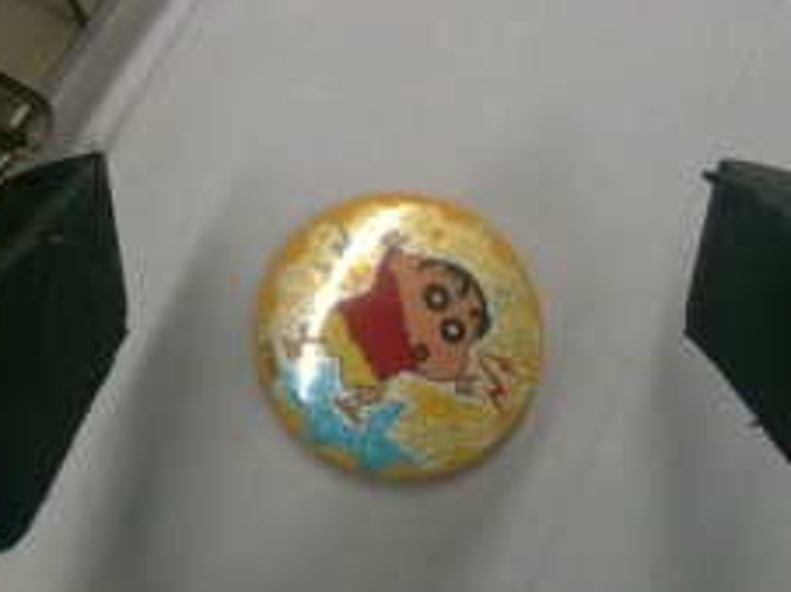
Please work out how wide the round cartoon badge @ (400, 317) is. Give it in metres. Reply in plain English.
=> Side to side, the width of the round cartoon badge @ (400, 317) is about 0.042 m.
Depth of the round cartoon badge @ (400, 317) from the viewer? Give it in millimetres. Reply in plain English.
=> Measured from the camera, the round cartoon badge @ (400, 317) is 112 mm away.
